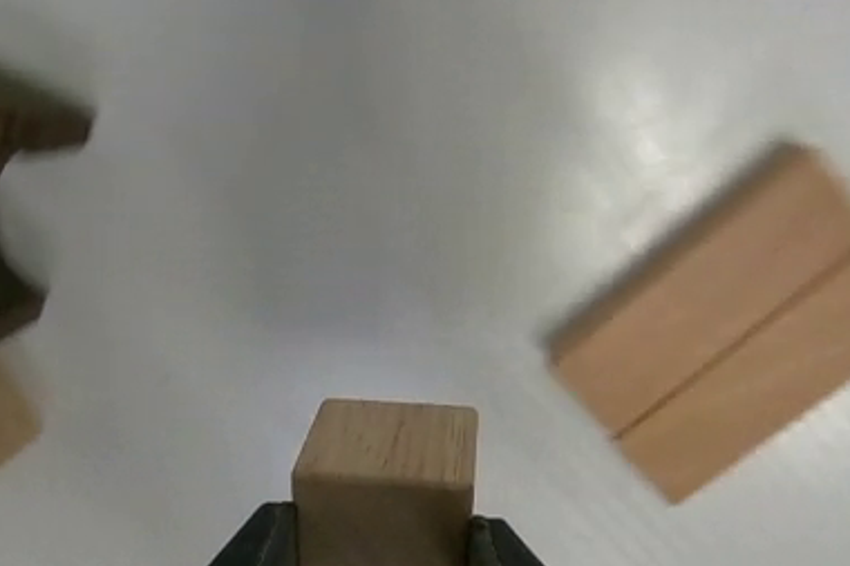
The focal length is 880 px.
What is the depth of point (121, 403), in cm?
24.1
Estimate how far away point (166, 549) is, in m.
0.257
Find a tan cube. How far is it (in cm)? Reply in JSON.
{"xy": [383, 479], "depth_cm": 13.9}
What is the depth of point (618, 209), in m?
0.206
